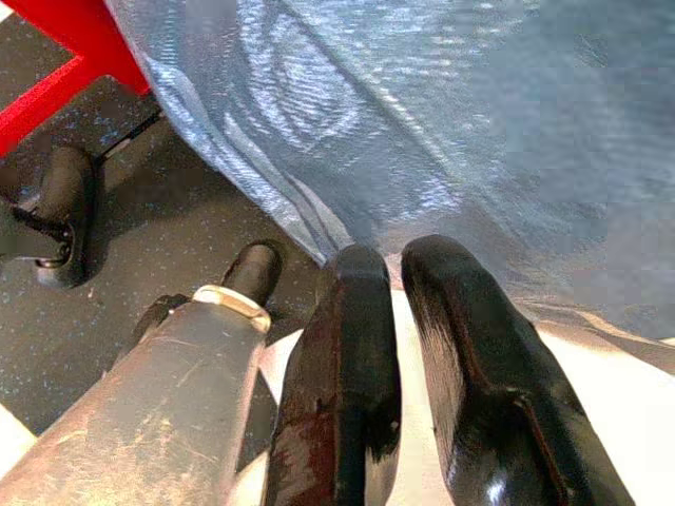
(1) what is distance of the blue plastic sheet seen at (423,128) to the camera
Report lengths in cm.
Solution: 15.1 centimetres.
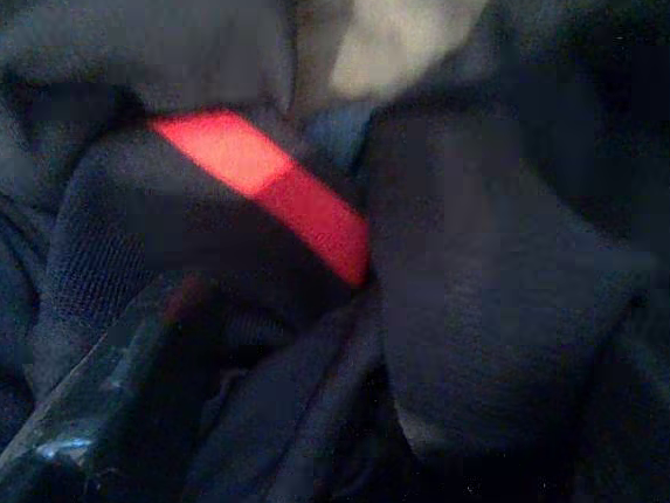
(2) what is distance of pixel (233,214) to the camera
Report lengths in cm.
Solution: 10.9 centimetres.
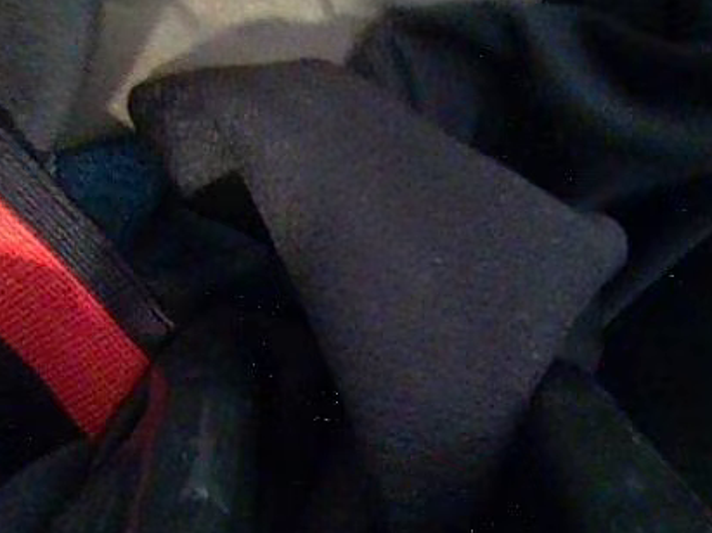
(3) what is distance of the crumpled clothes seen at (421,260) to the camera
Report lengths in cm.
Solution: 7.1 centimetres.
